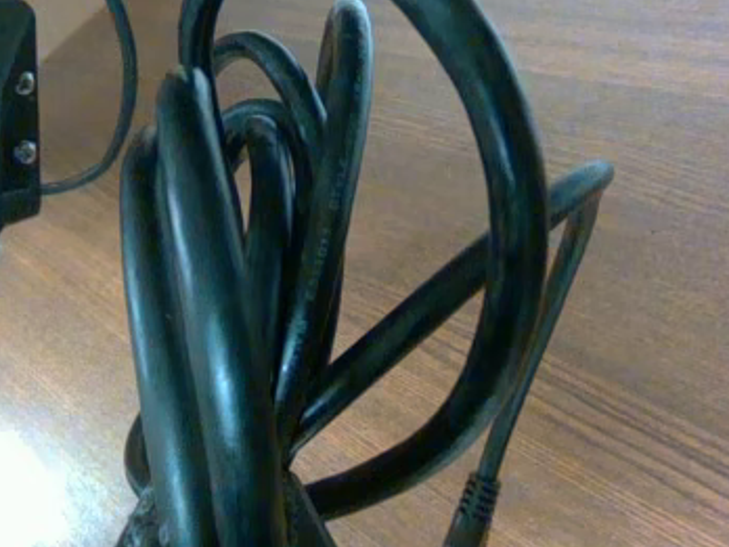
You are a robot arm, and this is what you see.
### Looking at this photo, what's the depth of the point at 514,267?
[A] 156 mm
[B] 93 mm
B

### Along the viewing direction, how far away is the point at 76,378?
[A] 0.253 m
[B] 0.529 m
B

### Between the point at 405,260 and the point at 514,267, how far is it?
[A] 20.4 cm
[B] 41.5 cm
B

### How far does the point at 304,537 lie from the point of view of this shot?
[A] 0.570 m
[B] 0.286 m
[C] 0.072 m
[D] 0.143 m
C

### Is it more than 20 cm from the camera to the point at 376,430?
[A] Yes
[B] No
A

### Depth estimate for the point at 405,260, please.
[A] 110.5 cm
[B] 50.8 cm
B

